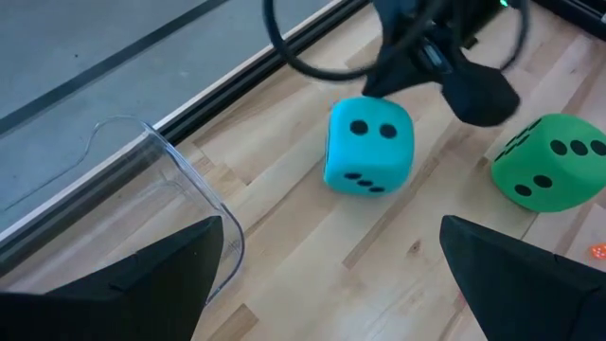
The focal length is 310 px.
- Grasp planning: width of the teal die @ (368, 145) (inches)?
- 3.2in.
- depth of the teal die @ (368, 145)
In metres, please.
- 0.285m.
